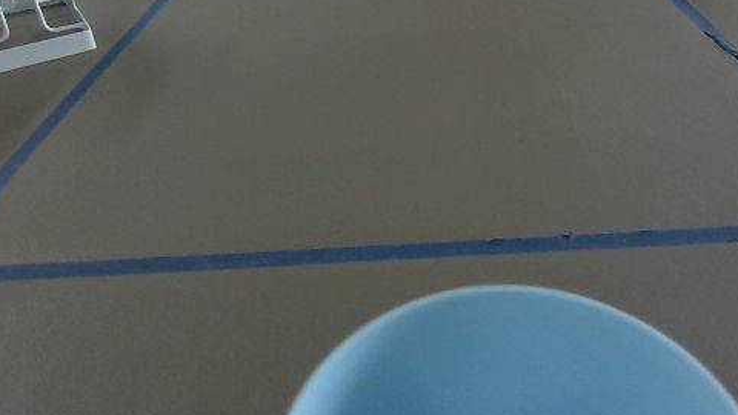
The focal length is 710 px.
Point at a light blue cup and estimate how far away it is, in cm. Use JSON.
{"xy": [478, 389], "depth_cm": 15.9}
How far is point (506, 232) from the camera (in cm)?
30.0
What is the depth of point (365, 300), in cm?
26.9
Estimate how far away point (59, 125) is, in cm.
40.2
